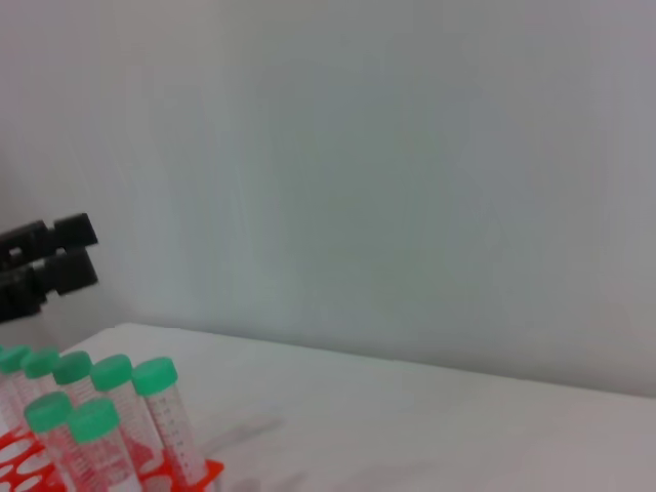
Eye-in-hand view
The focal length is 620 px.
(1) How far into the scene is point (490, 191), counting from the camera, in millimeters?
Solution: 384 millimeters
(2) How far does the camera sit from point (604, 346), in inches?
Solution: 15.0 inches
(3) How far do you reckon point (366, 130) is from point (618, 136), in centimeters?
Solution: 15.7 centimeters
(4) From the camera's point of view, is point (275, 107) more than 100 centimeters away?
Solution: no
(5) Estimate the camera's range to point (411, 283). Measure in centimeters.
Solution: 44.8 centimeters
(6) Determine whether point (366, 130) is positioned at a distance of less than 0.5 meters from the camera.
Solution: yes
